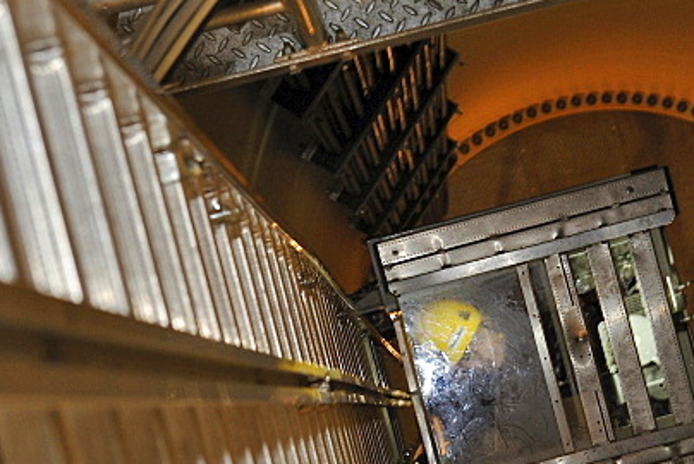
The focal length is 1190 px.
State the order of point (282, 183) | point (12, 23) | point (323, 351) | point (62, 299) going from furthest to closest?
1. point (282, 183)
2. point (323, 351)
3. point (12, 23)
4. point (62, 299)

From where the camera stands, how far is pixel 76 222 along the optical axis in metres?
1.32

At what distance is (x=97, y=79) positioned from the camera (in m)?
1.49

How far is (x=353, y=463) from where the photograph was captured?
9.24 feet

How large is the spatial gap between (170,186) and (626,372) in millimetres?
2662

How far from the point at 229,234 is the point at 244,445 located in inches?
16.5

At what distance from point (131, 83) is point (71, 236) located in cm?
36

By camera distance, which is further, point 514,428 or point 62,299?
point 514,428

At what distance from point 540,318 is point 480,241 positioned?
0.36 metres

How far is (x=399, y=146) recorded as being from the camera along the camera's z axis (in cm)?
411

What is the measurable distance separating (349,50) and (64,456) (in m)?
2.06

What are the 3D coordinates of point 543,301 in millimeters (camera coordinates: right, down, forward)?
(684, 242, 4104)

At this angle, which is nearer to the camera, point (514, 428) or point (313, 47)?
point (313, 47)

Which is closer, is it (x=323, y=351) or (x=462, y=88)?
(x=323, y=351)

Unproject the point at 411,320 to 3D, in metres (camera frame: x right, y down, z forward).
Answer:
(0.22, 0.30, 4.09)

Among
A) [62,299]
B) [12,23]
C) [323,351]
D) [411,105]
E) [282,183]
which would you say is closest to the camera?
[62,299]

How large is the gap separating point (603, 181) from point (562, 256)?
30 cm

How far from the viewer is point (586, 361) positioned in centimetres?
406

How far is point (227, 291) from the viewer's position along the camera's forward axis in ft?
6.22

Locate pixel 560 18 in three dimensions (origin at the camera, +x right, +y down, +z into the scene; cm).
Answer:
(73, -73, 405)

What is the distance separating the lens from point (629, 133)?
4.37 metres

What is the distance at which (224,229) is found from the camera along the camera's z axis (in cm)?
197

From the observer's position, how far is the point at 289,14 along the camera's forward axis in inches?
112
